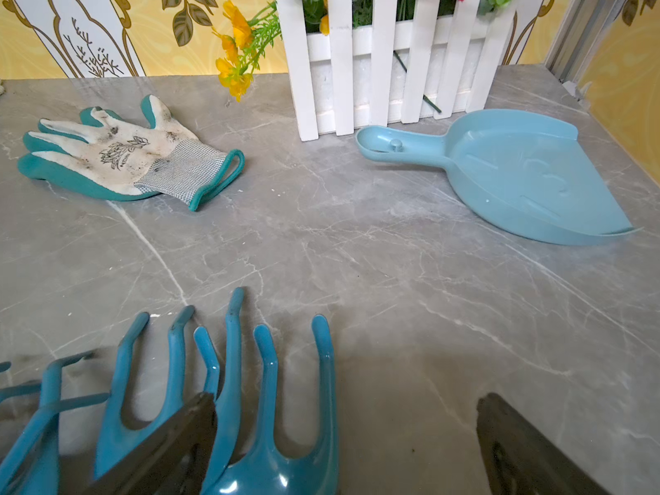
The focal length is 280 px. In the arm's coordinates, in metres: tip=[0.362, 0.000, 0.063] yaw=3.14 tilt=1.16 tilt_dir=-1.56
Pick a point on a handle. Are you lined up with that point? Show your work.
Handle: pixel (386, 145)
Spot straight below the gripper: (345, 436)
Gap right in the image ≈ 0.036 m
Gap up in the image ≈ 0.188 m
Image right, in the arm's axes = (cos(yaw), sin(yaw)) = (cos(3.14), sin(3.14)) = (-1.000, 0.002)
Image up, in the arm's axes = (-sin(yaw), cos(yaw)) = (-0.002, -1.000)
Move = gap right × image right + gap up × image up = 0.036 × (-1.000, 0.002) + 0.188 × (-0.002, -1.000) = (-0.036, -0.188) m
Goal = tip + move = (0.362, 0.000) + (-0.036, -0.188) = (0.326, -0.188) m
Length of the move = √((-0.036)² + (-0.188)²) = 0.191 m
Lined up (within 0.02 m)? 0.191 ≥ 0.02, so no
